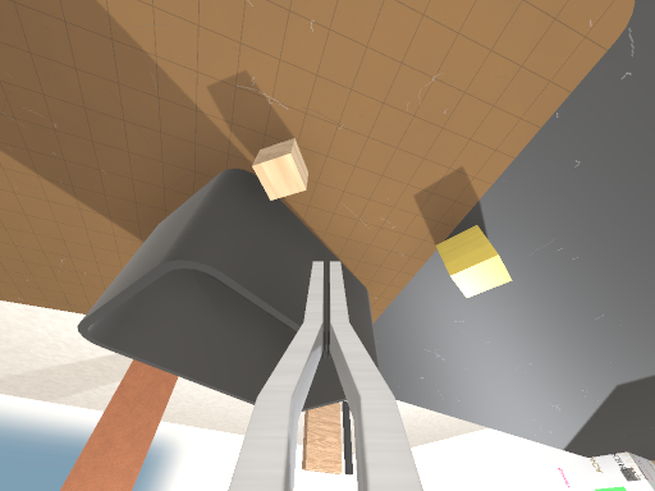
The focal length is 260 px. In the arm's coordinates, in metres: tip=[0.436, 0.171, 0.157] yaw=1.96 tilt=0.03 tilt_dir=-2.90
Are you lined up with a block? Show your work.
Block: pixel (282, 169)
Where the gripper would land: (326, 191)
Error right in the picture ≈ -0.023 m
Error up in the picture ≈ 0.026 m
Picture right, in the arm's axes = (cos(yaw), sin(yaw)) = (cos(1.96), sin(1.96)) = (-0.379, 0.925)
Picture up, in the arm's axes = (-sin(yaw), cos(yaw)) = (-0.925, -0.379)
Move = error right * picture right + error up * picture up = -0.023 * (-0.379, 0.925) + 0.026 * (-0.925, -0.379) = (-0.015, -0.031) m
Target = tip + move = (0.436, 0.171) + (-0.015, -0.031) = (0.421, 0.140) m
Distance to move = sqrt((-0.015)^2 + (-0.031)^2) = 0.034 m
Lined up (within 0.02 m)? 0.034 >= 0.02, so no
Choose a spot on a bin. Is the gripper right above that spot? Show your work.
Bin: pixel (210, 313)
Where the gripper would land: (326, 191)
Error right in the picture ≈ -0.093 m
Error up in the picture ≈ -0.092 m
Picture right, in the arm's axes = (cos(yaw), sin(yaw)) = (cos(1.96), sin(1.96)) = (-0.379, 0.925)
Picture up, in the arm's axes = (-sin(yaw), cos(yaw)) = (-0.925, -0.379)
Move = error right * picture right + error up * picture up = -0.093 * (-0.379, 0.925) + (-0.092) * (-0.925, -0.379) = (0.120, -0.051) m
Target = tip + move = (0.436, 0.171) + (0.120, -0.051) = (0.556, 0.120) m
Distance to move = sqrt(0.120^2 + (-0.051)^2) = 0.130 m
Lined up (within 0.02 m)? 0.130 >= 0.02, so no
